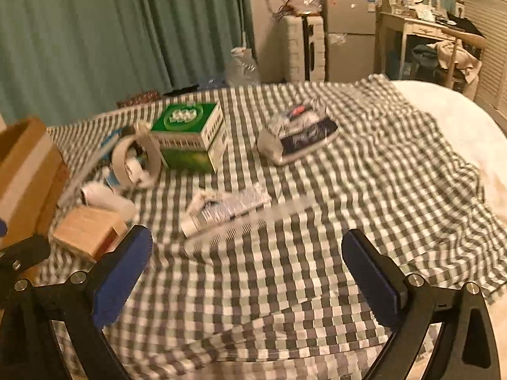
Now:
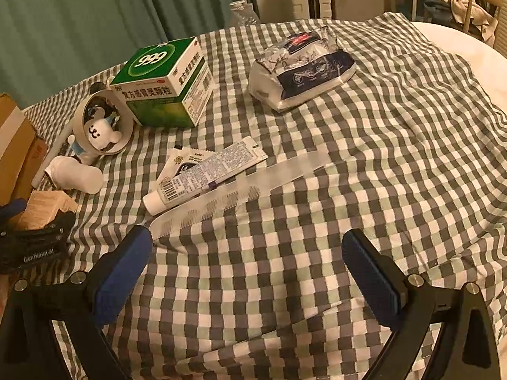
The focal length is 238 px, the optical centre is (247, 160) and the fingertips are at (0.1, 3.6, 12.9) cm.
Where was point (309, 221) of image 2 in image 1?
[300, 242]
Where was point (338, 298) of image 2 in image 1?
[321, 292]
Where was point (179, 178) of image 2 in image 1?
[208, 211]
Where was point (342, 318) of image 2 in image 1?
[324, 303]
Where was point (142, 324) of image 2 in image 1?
[180, 315]
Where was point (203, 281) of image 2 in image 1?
[226, 283]
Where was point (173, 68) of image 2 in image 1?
[204, 127]
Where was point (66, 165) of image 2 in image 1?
[102, 193]
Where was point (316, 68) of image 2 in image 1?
[308, 133]
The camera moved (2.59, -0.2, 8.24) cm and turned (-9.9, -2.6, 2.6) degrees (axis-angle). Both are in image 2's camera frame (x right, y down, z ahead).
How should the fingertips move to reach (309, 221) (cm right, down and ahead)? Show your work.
Match in image 1: (300, 242)
Lens distortion: too large to triangulate
Estimated depth ≈ 16.4 cm
Right of the camera ≈ 4.4 cm
Down from the camera ≈ 4.4 cm
From the fingertips = (right, down, depth) - fingertips = (4.4, 4.4, 16.4) - (0.1, 3.6, 12.9) = (4.3, 0.8, 3.5) cm
Would closing now pinch that exact spot? no
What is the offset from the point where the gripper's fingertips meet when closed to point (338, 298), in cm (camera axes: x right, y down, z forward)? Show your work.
Match in image 1: (321, 292)
Lens distortion: noticeable, but triangulation still works here
Without the rotation = (321, 292) rotated by (9.9, 2.6, -2.6) degrees = (332, 241)
Parallax in y = 241 - 298 = -57 px
Pixels from centre = 241 - 160 = 81 px
Depth = (focal length * move down - pixels from centre * move ahead) / parallax = (238 * (-0.2) - 81 * 8.24) / (-57) = (-47.6 - 667.44) / (-57) = -715.04 / (-57) = 12.5 cm
Right of the camera ≈ 5.8 cm
Down from the camera ≈ 8.8 cm
From the fingertips = (right, down, depth) - fingertips = (5.8, 8.8, 12.5) - (0.1, 3.6, 12.9) = (5.7, 5.2, -0.4) cm
Would closing now pinch that exact spot? no
